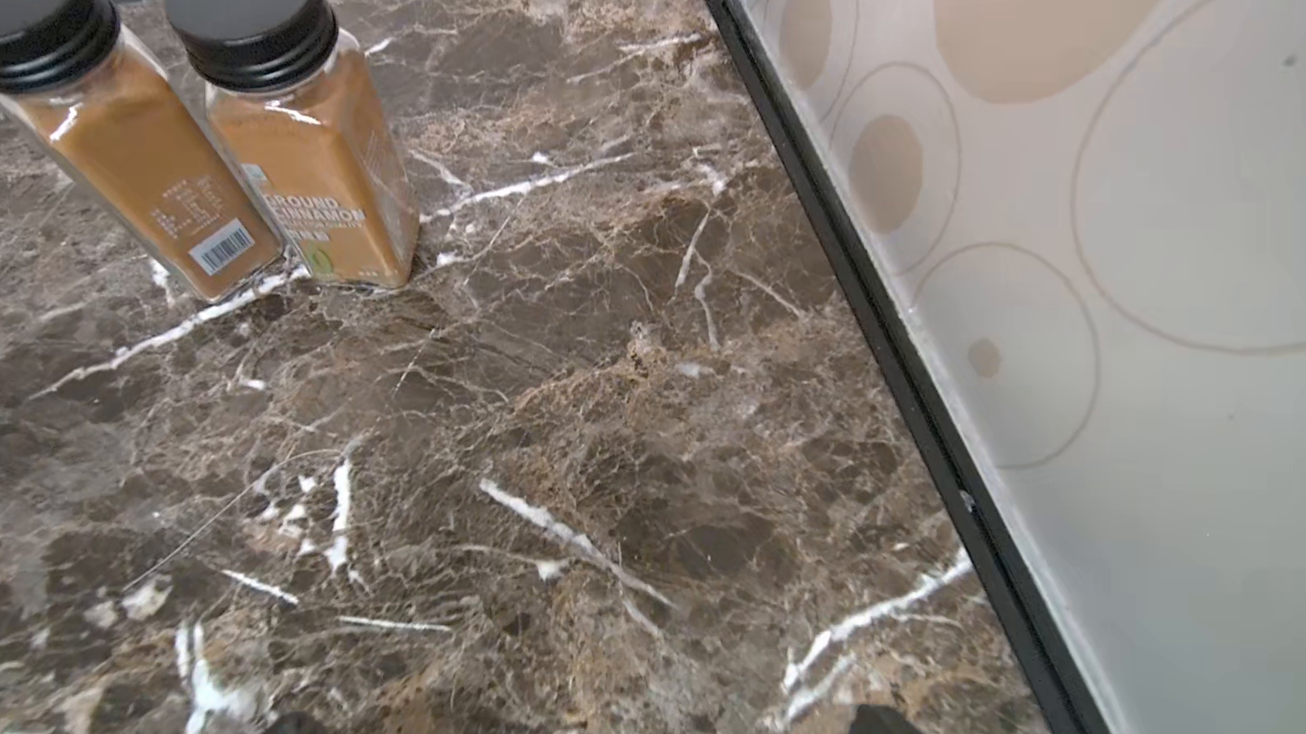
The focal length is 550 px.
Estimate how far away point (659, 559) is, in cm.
20.9
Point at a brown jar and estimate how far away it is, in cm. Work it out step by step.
Pixel: (293, 107)
Edges: (228, 147), (374, 89)
Size in pixels = √((374 − 228)² + (147 − 89)²) = 157 px
Actual size ≈ 5.0 cm
Distance = focal length × actual size / size in pixels = 550 × 5.0 / 157 = 17.5 cm
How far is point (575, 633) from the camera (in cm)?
19.9
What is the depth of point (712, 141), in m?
0.282
